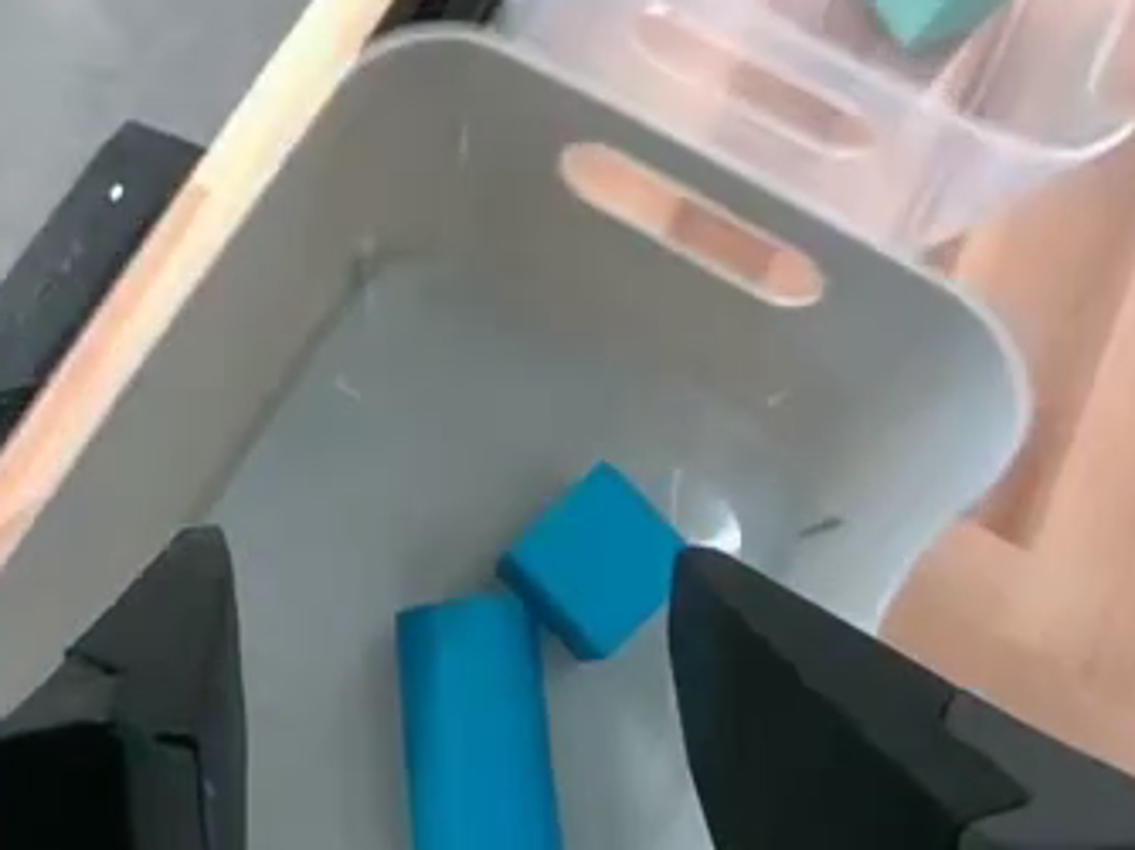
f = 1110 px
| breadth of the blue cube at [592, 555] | 3.3 cm |
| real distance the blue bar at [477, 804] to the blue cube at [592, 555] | 5.4 cm |
